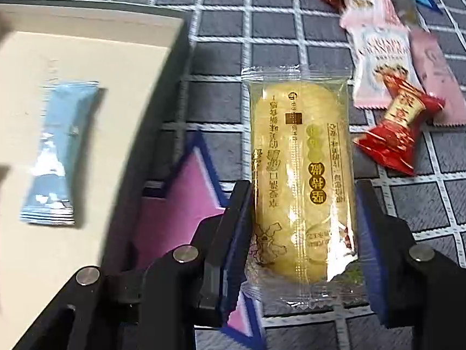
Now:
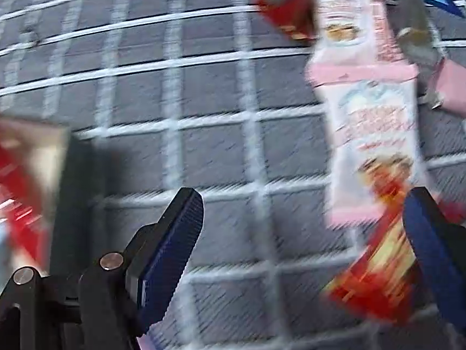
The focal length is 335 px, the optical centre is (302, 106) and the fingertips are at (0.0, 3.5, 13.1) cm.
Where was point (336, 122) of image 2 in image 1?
[359, 44]
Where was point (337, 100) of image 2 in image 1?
[359, 33]
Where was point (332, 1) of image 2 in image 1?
out of view
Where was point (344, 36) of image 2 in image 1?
[364, 6]
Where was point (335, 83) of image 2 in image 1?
[358, 27]
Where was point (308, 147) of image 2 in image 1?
[339, 65]
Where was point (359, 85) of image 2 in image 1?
[374, 28]
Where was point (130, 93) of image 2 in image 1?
[215, 21]
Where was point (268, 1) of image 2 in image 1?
out of view
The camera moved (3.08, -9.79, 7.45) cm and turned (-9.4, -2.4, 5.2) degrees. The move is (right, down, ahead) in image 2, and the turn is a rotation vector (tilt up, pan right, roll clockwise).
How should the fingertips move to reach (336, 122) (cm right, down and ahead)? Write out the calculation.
Same point in image 1: (359, 44)
Lens distortion: small
Corrected for the turn = (359, 44) rotated by (9.4, 2.4, -5.2) degrees = (368, -22)
Shift in y = -22 − 122 = -144 px
Pixels from centre = -22 − 106 = -128 px
Depth = (focal length × move down − pixels from centre × move ahead) ÷ shift = (335 × (-9.79) − (-128) × 7.45) ÷ (-144) = (-3279.65 − (-953.6)) ÷ (-144) = -2326.05 ÷ (-144) = 16.2 cm
Right of the camera = (x − centre x) × depth ÷ focal length = (336 − 302) × 16.2 ÷ 335 = 1.6 cm
Down from the camera = (y − centre y) × depth ÷ focal length = (122 − 106) × 16.2 ÷ 335 = 0.8 cm
Offset = (right, down, depth) − fingertips = (1.6, 0.8, 16.2) − (0.0, 3.5, 13.1) = (1.6, -2.7, 3.1) cm
Would closing now pinch that exact spot? no
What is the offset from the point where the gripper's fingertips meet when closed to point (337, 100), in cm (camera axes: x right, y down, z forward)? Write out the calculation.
Same point in image 1: (359, 33)
Lens distortion: small
Corrected for the turn = (359, 33) rotated by (9.4, 2.4, -5.2) degrees = (367, -34)
Shift in y = -34 − 100 = -134 px
Pixels from centre = -34 − 106 = -140 px
Depth = (focal length × move down − pixels from centre × move ahead) ÷ shift = (335 × (-9.79) − (-140) × 7.45) ÷ (-134) = (-3279.65 − (-1043)) ÷ (-134) = -2236.65 ÷ (-134) = 16.7 cm
Right of the camera = (x − centre x) × depth ÷ focal length = (337 − 302) × 16.7 ÷ 335 = 1.7 cm
Down from the camera = (y − centre y) × depth ÷ focal length = (100 − 106) × 16.7 ÷ 335 = -0.3 cm
Offset = (right, down, depth) − fingertips = (1.7, -0.3, 16.7) − (0.0, 3.5, 13.1) = (1.7, -3.8, 3.6) cm
Would closing now pinch that exact spot? no
